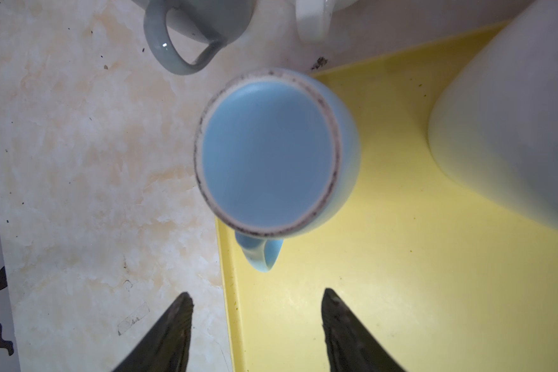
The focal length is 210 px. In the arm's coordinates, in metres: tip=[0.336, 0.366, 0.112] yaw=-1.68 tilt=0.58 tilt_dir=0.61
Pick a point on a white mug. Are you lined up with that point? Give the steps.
White mug: at (502, 131)
Spot straight below the gripper: (296, 239)
Offset right in the image ≈ 0.084 m
Offset up in the image ≈ 0.067 m
Image right, in the arm's axes = (cos(yaw), sin(yaw)) = (cos(-1.68), sin(-1.68)) = (-0.109, -0.994)
Image up, in the arm's axes = (-sin(yaw), cos(yaw)) = (0.994, -0.109)
Move = offset right × image right + offset up × image up = 0.084 × (-0.109, -0.994) + 0.067 × (0.994, -0.109) = (0.057, -0.091) m
New position = tip + move = (0.336, 0.366) + (0.057, -0.091) = (0.393, 0.275) m
Length of the move = √(0.057² + (-0.091)²) = 0.107 m
Lined up (within 0.02 m)? 0.107 ≥ 0.02, so no
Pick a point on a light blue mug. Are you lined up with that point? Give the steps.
Light blue mug: at (268, 151)
Spot straight below the gripper: (296, 239)
Offset right in the image ≈ 0.010 m (as if seen from straight overhead; perspective puts the point's pixel left of the landing spot)
Offset up in the image ≈ 0.061 m
Image right, in the arm's axes = (cos(yaw), sin(yaw)) = (cos(-1.68), sin(-1.68)) = (-0.109, -0.994)
Image up, in the arm's axes = (-sin(yaw), cos(yaw)) = (0.994, -0.109)
Move = offset right × image right + offset up × image up = 0.010 × (-0.109, -0.994) + 0.061 × (0.994, -0.109) = (0.060, -0.017) m
New position = tip + move = (0.336, 0.366) + (0.060, -0.017) = (0.396, 0.349) m
Length of the move = √(0.060² + (-0.017)²) = 0.062 m
Lined up (within 0.02 m)? 0.062 ≥ 0.02, so no
